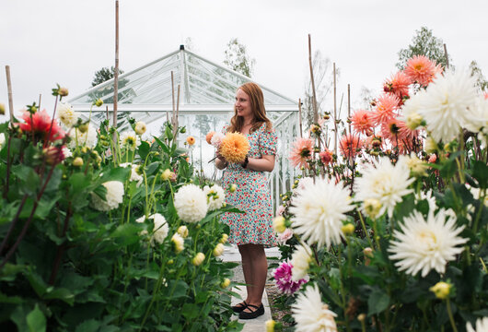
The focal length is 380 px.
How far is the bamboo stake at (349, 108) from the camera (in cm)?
145.6
